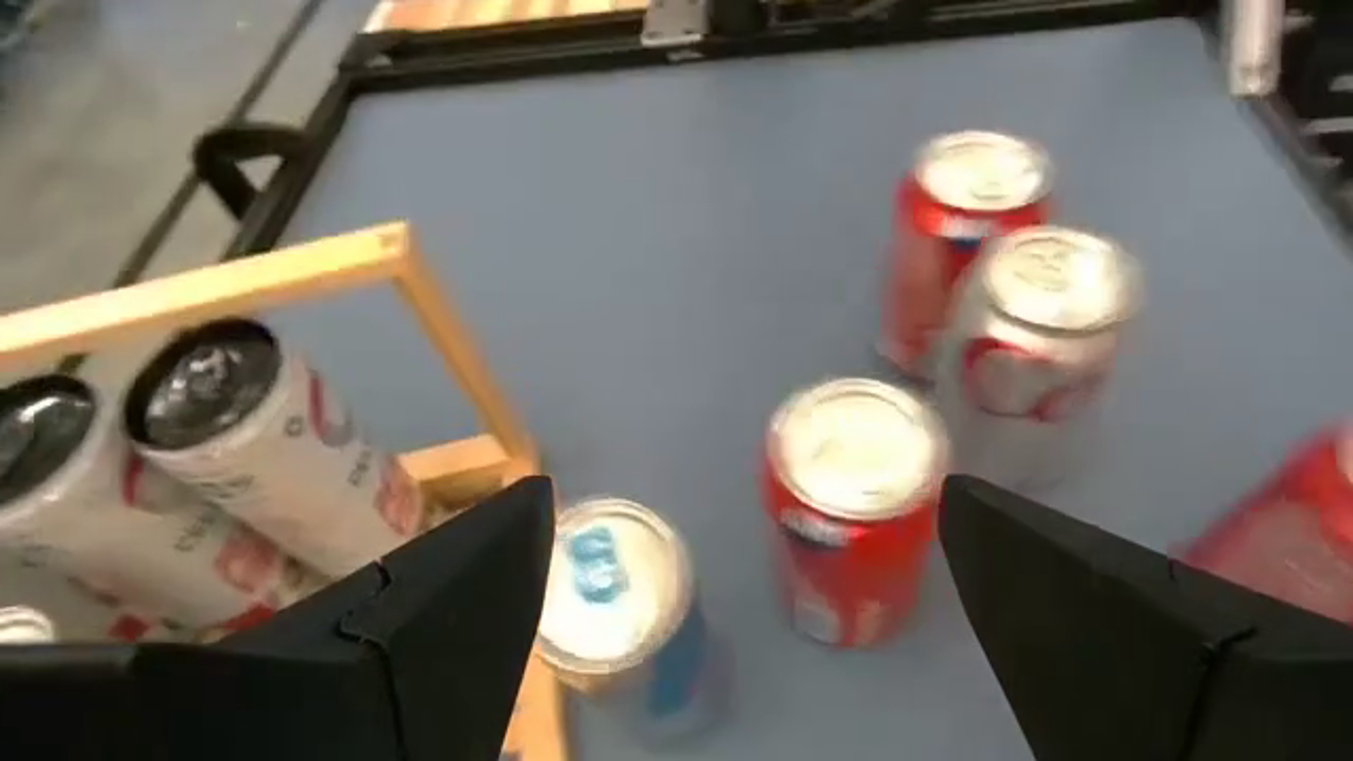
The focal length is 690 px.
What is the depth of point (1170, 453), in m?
0.363
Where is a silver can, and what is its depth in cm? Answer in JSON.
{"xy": [1049, 297], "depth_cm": 26.7}
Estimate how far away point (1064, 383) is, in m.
0.269
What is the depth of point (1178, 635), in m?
0.061
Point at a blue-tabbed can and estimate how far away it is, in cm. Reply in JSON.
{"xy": [631, 652], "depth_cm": 20.2}
